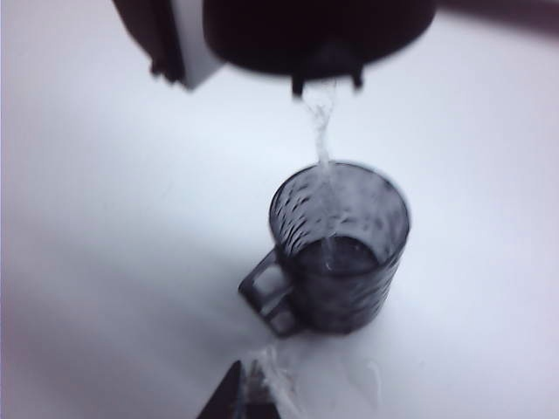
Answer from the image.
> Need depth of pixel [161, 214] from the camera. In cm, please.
34.6 centimeters
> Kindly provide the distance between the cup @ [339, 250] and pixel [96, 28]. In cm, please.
46.5 centimeters
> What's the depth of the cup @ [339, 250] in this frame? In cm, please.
28.7 centimeters
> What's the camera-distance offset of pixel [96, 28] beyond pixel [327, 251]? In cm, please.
24.3 centimeters
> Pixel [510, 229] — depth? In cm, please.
31.1 centimeters
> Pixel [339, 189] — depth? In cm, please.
25.7 centimeters
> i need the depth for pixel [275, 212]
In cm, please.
23.0 centimeters
